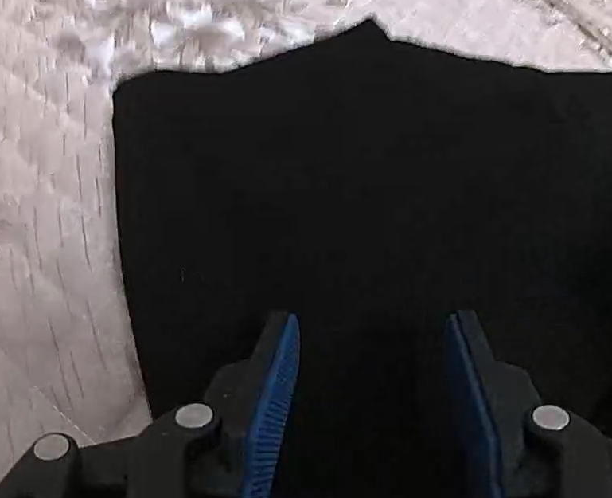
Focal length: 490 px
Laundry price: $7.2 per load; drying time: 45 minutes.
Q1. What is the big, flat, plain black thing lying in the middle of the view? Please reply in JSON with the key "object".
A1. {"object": "piece of black fabric"}

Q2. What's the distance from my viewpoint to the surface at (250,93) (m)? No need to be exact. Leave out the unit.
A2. 0.20

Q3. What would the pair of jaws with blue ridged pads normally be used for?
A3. Gripping and picking things up

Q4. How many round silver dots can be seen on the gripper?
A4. There are three round silver dots on the gripper.

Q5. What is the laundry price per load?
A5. The laundry price is $7.2 per load.

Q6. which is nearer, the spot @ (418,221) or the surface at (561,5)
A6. spot @ (418,221)

